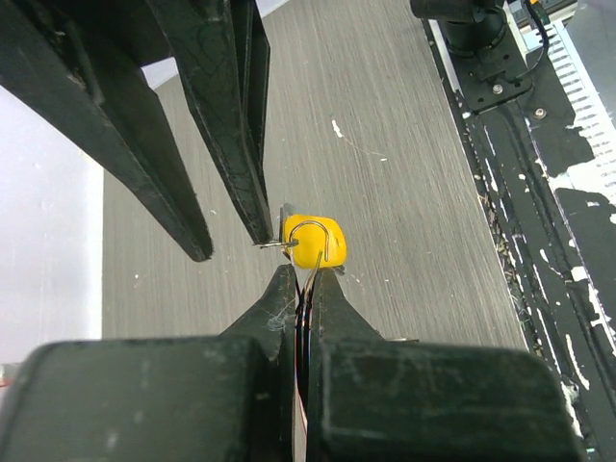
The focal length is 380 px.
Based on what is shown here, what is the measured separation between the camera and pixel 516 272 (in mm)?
395

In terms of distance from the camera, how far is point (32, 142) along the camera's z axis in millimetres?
737

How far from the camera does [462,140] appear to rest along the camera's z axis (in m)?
0.451

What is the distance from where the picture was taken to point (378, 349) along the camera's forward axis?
0.035 meters

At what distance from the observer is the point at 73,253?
2.441 feet

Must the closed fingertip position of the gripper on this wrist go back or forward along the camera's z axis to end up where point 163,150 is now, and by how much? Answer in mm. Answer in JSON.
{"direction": "back", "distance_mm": 24}

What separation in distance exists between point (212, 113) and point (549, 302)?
397 millimetres

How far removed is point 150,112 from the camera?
12.7 cm

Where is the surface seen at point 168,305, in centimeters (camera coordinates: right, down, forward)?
(-23.8, 12.5, 64.2)

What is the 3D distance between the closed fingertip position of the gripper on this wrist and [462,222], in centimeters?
33.6

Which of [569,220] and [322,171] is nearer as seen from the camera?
[569,220]

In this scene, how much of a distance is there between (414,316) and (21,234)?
2.269ft

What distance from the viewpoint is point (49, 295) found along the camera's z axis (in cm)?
68.4

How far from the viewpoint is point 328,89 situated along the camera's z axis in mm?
564

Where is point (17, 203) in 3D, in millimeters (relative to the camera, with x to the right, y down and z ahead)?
(-533, -53, 684)

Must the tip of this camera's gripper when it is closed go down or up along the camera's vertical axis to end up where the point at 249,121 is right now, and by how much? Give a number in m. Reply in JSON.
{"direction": "up", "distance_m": 0.058}

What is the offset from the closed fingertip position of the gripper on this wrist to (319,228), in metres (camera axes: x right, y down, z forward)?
(0.007, -0.019, 0.011)

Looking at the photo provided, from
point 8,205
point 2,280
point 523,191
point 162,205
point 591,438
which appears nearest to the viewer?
point 162,205

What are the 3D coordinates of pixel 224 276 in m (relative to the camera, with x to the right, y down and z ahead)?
(-0.132, 0.069, 0.593)

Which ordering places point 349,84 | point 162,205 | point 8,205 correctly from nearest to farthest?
point 162,205 < point 349,84 < point 8,205

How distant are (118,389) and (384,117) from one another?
1.702ft

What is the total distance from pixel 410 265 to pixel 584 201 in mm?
187

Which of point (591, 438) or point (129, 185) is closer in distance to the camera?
point (129, 185)

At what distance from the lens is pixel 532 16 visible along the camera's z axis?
43.7 cm

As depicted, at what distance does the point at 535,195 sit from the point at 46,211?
0.818 metres

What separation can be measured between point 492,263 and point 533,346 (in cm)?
9.1
